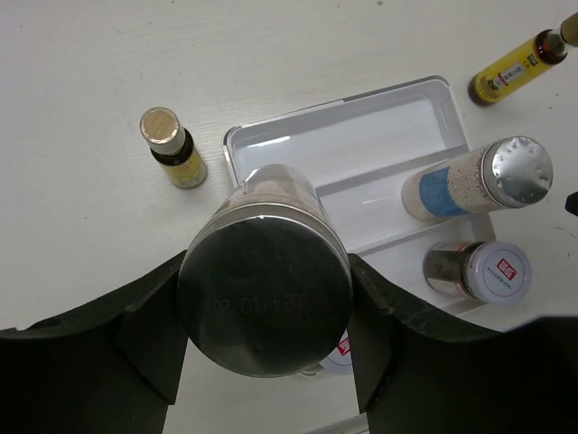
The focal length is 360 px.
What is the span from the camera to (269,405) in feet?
1.28

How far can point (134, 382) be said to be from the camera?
3.40 inches

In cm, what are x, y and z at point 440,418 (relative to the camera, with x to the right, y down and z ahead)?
(2.8, 3.5, 6.2)

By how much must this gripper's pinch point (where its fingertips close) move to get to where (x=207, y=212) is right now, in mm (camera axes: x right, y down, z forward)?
(-79, -26, 250)

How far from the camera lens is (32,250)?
372 mm

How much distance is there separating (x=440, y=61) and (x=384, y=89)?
0.394 ft

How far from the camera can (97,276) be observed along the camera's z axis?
1.241 ft

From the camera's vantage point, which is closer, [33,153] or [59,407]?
[59,407]

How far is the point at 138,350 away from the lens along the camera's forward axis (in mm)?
89

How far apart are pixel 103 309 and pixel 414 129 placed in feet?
1.40

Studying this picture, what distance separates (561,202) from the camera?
0.46 m

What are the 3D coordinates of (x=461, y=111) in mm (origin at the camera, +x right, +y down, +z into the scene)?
(230, -139, 450)

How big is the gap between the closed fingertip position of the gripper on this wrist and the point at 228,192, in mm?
265

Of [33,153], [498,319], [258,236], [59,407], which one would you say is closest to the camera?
[59,407]

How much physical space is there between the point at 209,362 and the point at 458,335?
1.199 ft

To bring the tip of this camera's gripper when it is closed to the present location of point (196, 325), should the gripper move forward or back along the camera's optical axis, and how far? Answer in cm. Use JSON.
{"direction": "back", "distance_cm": 3.6}

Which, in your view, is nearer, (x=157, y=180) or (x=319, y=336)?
(x=319, y=336)

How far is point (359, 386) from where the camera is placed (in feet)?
0.37

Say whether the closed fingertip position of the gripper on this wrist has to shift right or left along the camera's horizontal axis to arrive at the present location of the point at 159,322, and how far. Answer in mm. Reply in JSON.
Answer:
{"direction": "left", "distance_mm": 30}

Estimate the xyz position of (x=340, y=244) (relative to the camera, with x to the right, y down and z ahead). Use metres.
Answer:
(0.020, 0.008, 0.120)

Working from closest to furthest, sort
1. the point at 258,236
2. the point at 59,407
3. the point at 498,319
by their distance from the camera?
the point at 59,407, the point at 258,236, the point at 498,319

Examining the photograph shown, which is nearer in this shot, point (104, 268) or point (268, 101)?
point (104, 268)

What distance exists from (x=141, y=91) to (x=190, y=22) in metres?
0.10

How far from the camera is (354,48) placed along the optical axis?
43.8 centimetres

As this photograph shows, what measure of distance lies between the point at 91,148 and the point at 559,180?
22.83 inches

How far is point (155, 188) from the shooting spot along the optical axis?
394 millimetres

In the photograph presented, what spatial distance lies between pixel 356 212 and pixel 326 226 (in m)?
0.31
